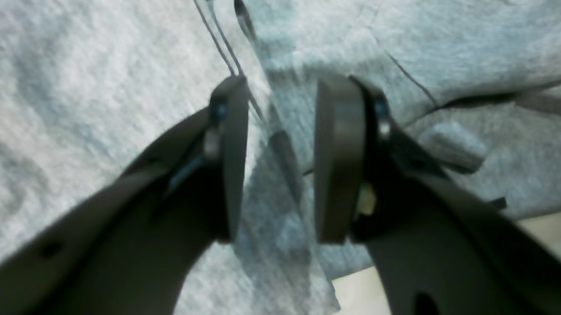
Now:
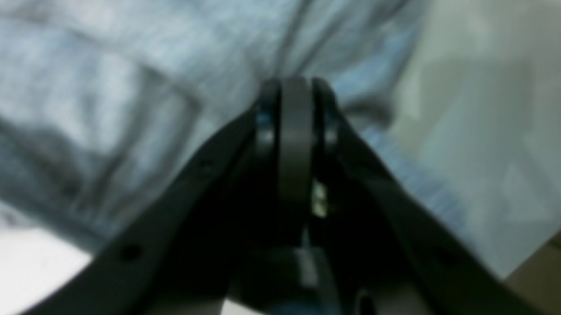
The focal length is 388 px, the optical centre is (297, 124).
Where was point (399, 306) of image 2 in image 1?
on the gripper
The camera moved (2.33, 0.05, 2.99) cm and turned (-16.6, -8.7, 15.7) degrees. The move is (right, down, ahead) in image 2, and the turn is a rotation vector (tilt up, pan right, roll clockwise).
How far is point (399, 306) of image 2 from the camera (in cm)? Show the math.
In image 1: it moves with the camera, so can't triangulate
Depth by eye: about 6.4 cm
